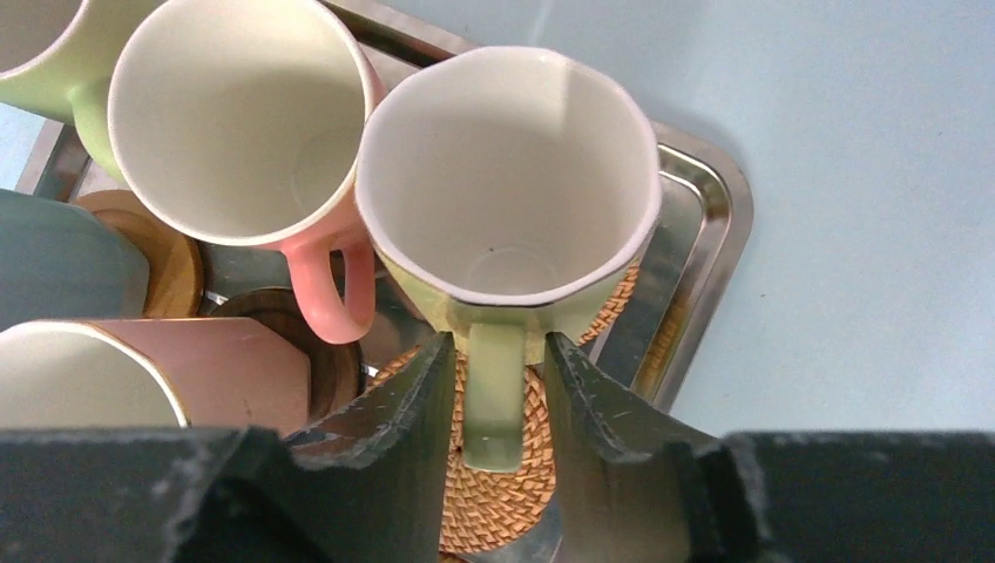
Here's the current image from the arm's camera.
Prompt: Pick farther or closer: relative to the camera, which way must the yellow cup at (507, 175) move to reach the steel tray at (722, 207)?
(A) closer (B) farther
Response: B

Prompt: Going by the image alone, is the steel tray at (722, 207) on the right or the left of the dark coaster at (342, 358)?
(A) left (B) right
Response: B

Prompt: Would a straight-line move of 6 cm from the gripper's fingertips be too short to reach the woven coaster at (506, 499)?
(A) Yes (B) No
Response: A

